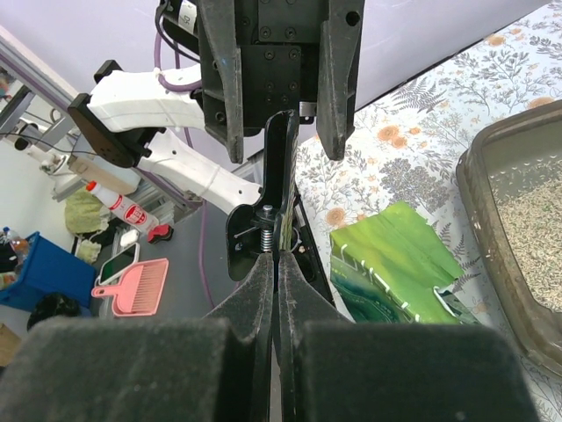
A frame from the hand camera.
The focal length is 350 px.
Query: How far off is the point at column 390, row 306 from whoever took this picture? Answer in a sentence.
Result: The camera is separated from the point at column 390, row 306 by 39.3cm.
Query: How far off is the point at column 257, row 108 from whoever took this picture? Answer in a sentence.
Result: The camera is separated from the point at column 257, row 108 by 22.2cm.
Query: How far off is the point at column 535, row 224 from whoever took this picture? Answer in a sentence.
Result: The camera is separated from the point at column 535, row 224 by 48.4cm.
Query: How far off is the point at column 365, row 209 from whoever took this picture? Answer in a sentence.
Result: The camera is separated from the point at column 365, row 209 by 65.4cm.
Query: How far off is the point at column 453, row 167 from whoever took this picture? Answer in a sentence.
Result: The camera is separated from the point at column 453, row 167 by 61.1cm.
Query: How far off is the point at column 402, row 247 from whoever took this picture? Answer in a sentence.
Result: The camera is separated from the point at column 402, row 247 by 39.0cm.
